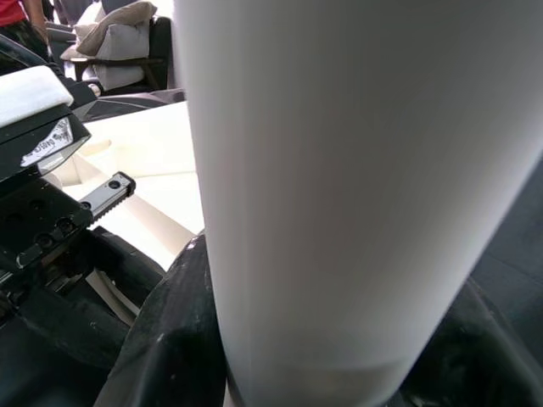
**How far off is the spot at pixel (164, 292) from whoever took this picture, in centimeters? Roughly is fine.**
6 centimeters

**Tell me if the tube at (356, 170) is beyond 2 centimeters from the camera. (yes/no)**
yes

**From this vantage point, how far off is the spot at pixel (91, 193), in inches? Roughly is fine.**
7 inches

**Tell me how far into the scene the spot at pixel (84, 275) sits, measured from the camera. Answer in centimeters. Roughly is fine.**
17 centimeters

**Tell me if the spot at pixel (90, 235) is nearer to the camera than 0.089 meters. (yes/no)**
no

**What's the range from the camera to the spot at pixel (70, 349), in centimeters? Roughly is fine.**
13 centimeters

